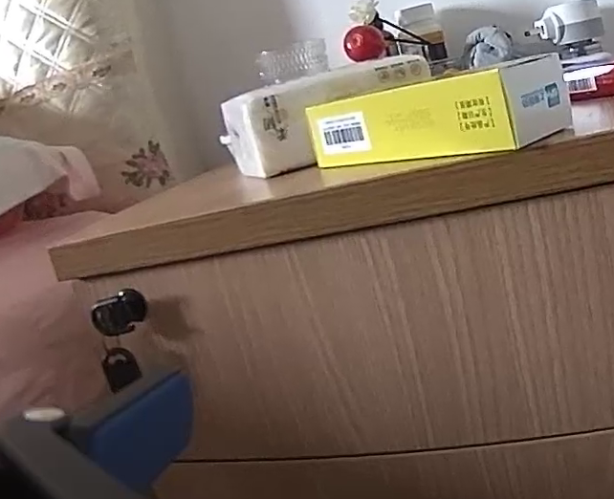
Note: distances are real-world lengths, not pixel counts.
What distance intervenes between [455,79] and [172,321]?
9.24 inches

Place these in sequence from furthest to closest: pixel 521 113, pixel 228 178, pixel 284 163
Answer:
1. pixel 228 178
2. pixel 284 163
3. pixel 521 113

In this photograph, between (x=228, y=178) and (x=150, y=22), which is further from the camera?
(x=150, y=22)

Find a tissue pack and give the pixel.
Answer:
[294, 113]

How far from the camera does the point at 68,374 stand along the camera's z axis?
1.912 ft

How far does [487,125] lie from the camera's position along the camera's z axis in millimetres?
336

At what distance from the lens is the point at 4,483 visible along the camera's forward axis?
0.084 m

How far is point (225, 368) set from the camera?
1.471 feet

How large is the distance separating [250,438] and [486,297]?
0.619ft

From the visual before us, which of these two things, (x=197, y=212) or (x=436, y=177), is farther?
(x=197, y=212)

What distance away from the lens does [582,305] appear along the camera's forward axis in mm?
354

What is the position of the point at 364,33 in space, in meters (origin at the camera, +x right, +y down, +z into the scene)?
(0.042, -0.164, 0.523)

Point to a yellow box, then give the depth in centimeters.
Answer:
[438,119], 36.0 centimeters

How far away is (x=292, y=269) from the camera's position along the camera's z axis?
1.338ft

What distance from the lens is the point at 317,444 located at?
442mm

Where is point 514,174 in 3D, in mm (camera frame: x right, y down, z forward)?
(101, -37, 338)

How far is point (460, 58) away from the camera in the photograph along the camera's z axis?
2.348 feet

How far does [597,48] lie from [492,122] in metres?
0.427

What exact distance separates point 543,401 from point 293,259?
0.164 metres
